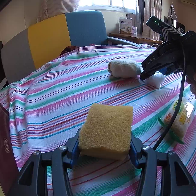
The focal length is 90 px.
Say the depth of the surface at 80,182.

7.3cm

Does the gap between the lens and the yellow rectangular sponge @ 107,129 exceed 20cm? (yes/no)

No

How far is the surface at 79,115 located from the yellow rectangular sponge @ 107,129?

7.2cm

The surface at 65,74 nearer to the lens than the surface at 60,144? (yes/no)

No

